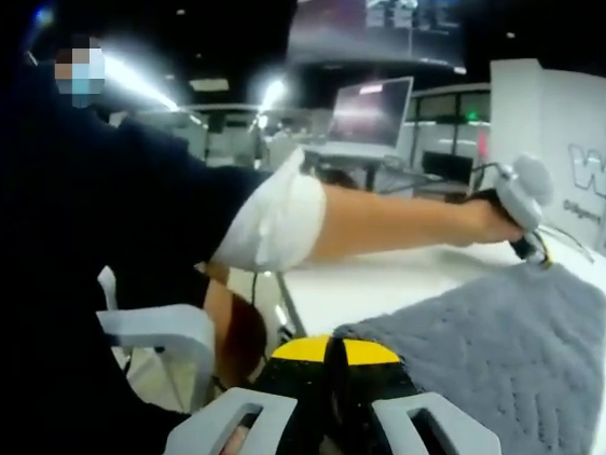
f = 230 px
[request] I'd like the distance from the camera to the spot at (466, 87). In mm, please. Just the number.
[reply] 2415
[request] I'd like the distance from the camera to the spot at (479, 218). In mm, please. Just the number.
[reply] 191
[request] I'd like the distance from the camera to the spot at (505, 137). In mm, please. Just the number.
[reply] 1699
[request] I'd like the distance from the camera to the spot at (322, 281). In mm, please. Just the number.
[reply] 214
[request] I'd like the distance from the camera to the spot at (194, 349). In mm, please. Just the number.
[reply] 223
